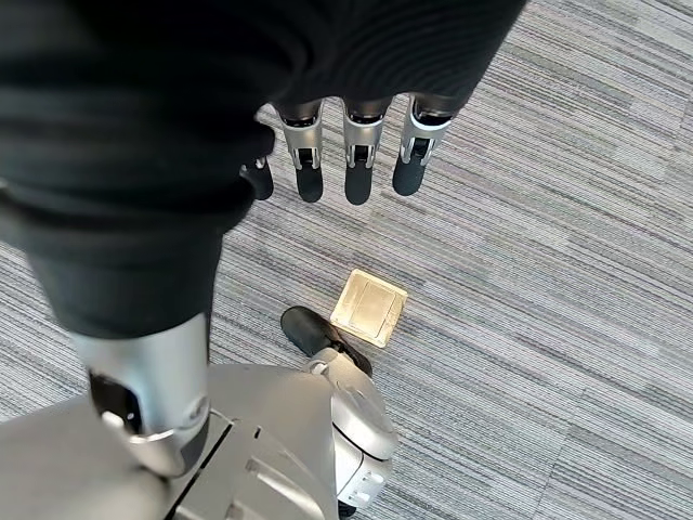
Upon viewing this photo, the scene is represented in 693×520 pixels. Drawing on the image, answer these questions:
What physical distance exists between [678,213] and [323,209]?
0.622 metres

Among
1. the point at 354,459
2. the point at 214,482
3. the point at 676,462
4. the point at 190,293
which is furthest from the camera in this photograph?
the point at 676,462

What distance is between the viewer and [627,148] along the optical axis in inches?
23.50

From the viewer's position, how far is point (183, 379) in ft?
0.245

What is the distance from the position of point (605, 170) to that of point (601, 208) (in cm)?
6.9

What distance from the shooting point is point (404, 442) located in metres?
0.572

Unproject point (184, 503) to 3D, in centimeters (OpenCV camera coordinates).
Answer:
(-3.6, 5.7, 8.5)

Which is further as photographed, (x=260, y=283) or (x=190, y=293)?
(x=260, y=283)

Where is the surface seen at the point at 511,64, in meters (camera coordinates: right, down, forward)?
(0.325, -0.381, 0.610)

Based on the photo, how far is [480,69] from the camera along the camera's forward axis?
0.275 feet

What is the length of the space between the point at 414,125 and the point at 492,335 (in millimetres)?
525

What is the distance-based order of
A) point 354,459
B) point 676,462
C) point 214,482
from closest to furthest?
1. point 214,482
2. point 354,459
3. point 676,462

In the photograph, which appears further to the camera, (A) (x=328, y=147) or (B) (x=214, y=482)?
(A) (x=328, y=147)

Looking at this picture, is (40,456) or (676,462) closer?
(40,456)

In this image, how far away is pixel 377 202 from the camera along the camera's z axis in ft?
1.971

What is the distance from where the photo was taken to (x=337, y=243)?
0.591 m

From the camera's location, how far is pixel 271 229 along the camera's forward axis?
59.2cm

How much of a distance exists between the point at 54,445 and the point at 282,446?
8.4 centimetres

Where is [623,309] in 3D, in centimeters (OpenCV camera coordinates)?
(49.9, 5.5, 57.9)

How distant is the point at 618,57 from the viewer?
60.9 centimetres

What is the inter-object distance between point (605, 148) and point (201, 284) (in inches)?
30.34

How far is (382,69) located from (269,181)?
0.119 meters

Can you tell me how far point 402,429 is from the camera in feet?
1.882
